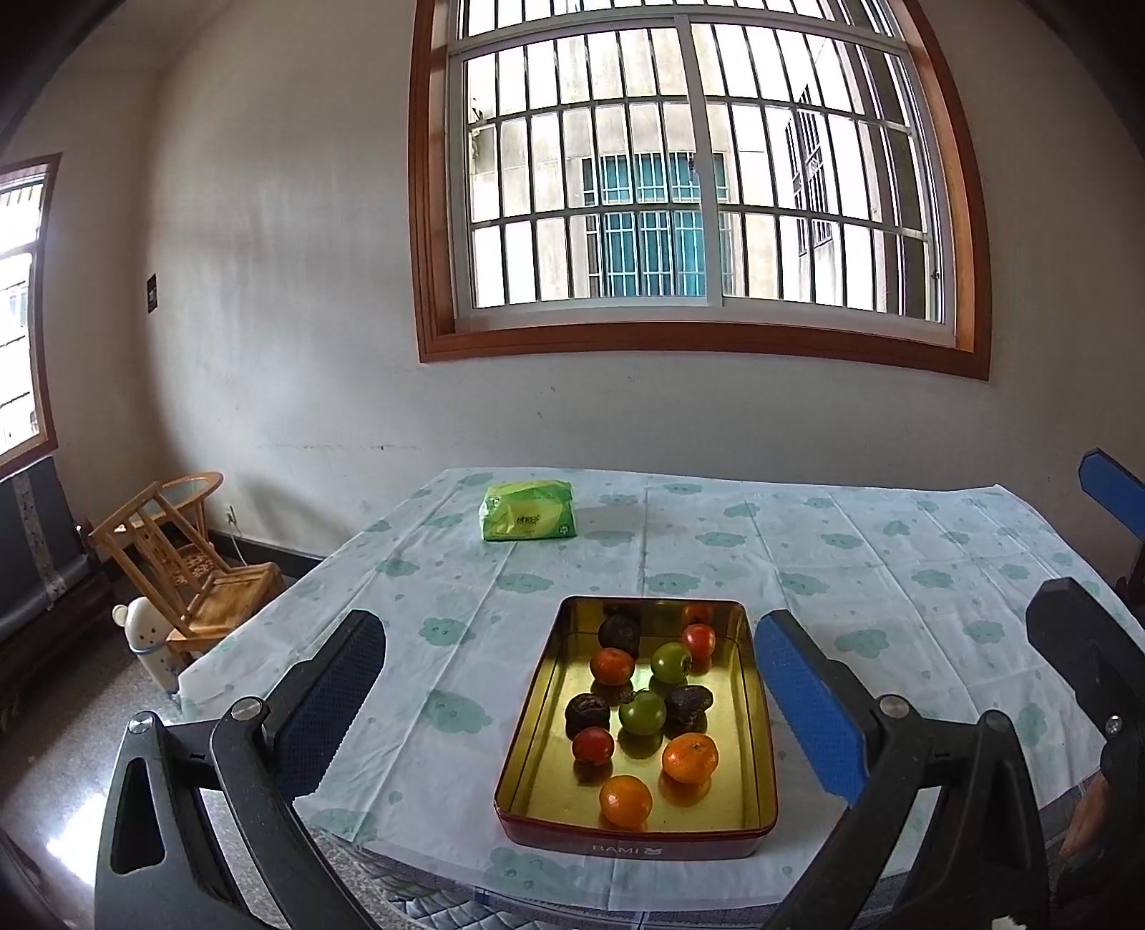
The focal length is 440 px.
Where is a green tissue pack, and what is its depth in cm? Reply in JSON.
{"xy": [519, 508], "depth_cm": 61.5}
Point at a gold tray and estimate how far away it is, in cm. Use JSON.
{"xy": [546, 802], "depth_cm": 25.6}
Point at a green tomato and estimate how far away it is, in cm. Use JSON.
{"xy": [645, 715], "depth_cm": 29.9}
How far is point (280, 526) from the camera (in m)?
1.56
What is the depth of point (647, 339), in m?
0.96
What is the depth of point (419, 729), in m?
0.32
